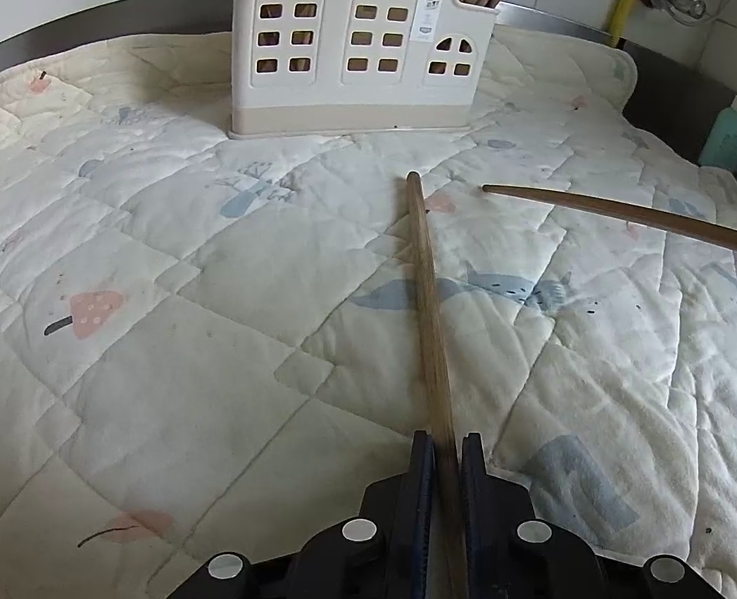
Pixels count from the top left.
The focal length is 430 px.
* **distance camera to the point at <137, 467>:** 11.1 centimeters
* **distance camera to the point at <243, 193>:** 22.4 centimeters
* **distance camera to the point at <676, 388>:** 14.3 centimeters
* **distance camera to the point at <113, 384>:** 13.1 centimeters
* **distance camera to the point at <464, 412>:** 13.3 centimeters
